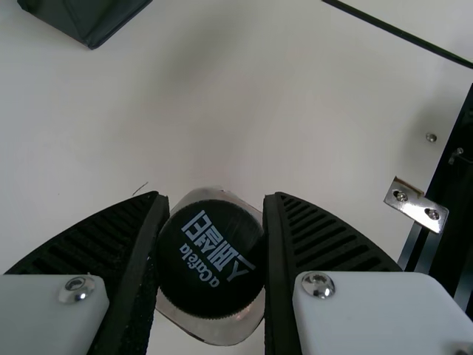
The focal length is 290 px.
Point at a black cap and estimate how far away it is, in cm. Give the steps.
Pixel: (211, 245)
Endpoints: (208, 200), (214, 317)
Apparent span = √((214 - 208)² + (317 - 200)²) = 117 px
Physical span ≈ 3.9 cm
Distance = focal length · physical span / apparent span = 290 · 3.9 / 117 = 9.7 cm
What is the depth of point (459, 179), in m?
0.35
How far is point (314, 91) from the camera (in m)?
0.39
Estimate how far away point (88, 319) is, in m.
0.06
